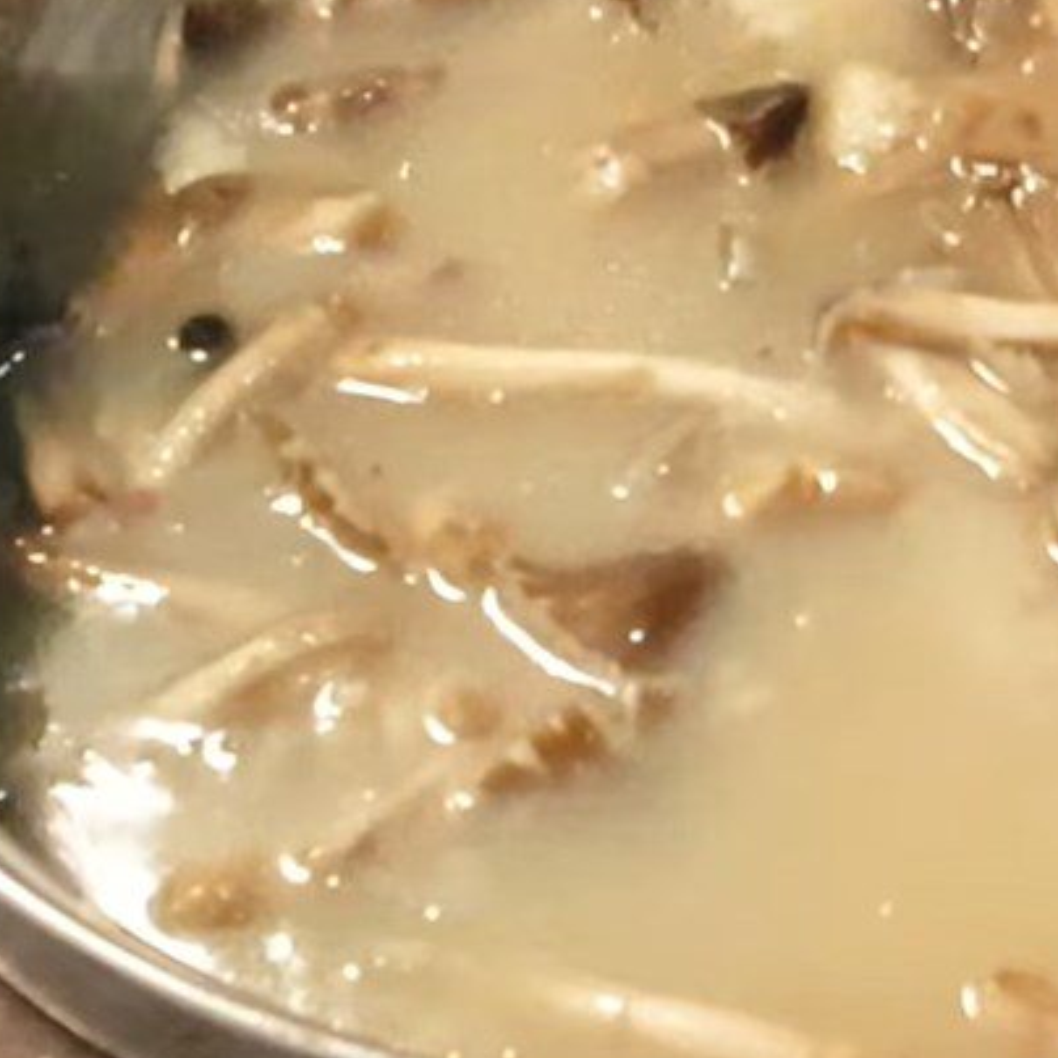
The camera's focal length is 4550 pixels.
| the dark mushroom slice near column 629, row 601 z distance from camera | 51.9 cm |
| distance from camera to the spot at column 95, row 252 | 57.7 cm |
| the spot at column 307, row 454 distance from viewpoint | 54.1 cm |
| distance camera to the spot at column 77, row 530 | 54.2 cm |
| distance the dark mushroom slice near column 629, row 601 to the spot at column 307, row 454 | 4.9 cm |
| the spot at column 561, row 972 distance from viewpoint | 49.1 cm |
